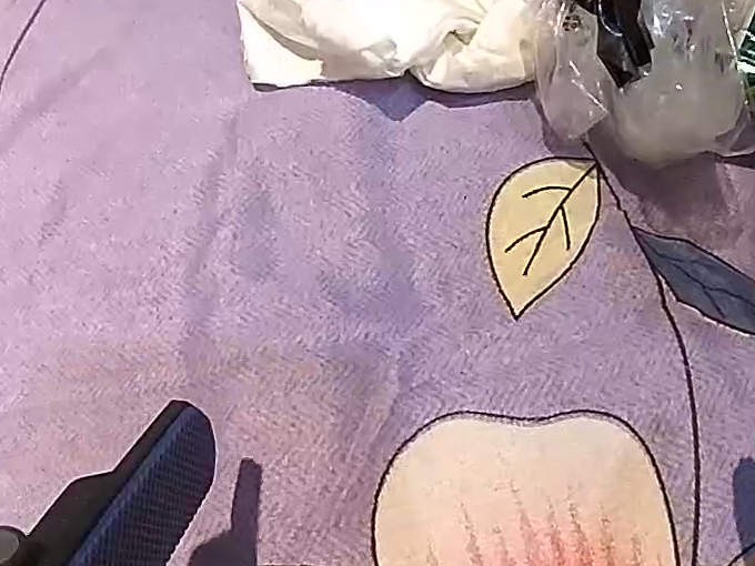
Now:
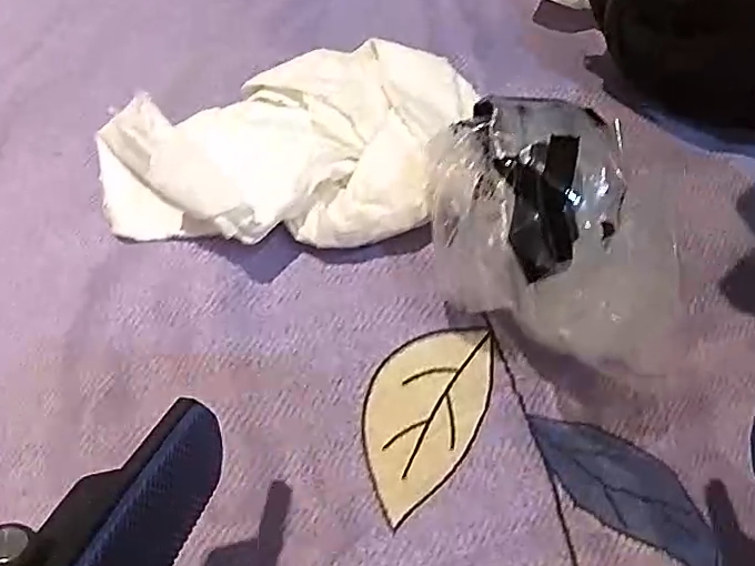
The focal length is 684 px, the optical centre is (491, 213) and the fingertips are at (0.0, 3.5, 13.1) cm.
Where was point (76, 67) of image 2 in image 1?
out of view
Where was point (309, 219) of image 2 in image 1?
[438, 64]
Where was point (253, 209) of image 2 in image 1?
[395, 45]
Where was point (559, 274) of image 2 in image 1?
[642, 76]
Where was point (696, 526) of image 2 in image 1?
out of view
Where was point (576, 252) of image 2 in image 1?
[654, 57]
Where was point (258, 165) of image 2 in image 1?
[396, 17]
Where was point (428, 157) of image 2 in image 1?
[532, 12]
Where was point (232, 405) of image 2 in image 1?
[367, 217]
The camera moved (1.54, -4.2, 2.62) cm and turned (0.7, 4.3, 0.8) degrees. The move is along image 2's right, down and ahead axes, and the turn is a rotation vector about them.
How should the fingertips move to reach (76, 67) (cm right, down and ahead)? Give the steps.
Same point in image 1: out of view, so can't triangulate
Depth by eye ~ 20.1 cm
Right of the camera ~ -14.4 cm
Down from the camera ~ -5.1 cm
From the fingertips = (right, down, depth) - fingertips = (-14.4, -5.1, 20.1) - (0.0, 3.5, 13.1) = (-14.4, -8.6, 7.0) cm
Would closing now pinch that exact spot? no
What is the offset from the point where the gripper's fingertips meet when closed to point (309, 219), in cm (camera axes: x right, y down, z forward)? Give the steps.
Same point in image 1: (438, 64)
Lens distortion: small
Corrected for the turn = (438, 64) rotated by (-0.7, -4.3, -0.8) degrees = (384, 73)
Parallax in y = 73 - 219 = -146 px
Pixels from centre = 73 - 213 = -140 px
Depth = (focal length * move down - pixels from centre * move ahead) / parallax = (684 * (-4.2) - (-140) * 2.62) / (-146) = (-2872.8 - (-366.8)) / (-146) = -2506 / (-146) = 17.2 cm
Right of the camera ~ -4.7 cm
Down from the camera ~ 0.1 cm
From the fingertips = (right, down, depth) - fingertips = (-4.7, 0.1, 17.2) - (0.0, 3.5, 13.1) = (-4.7, -3.4, 4.1) cm
Would closing now pinch that exact spot? no
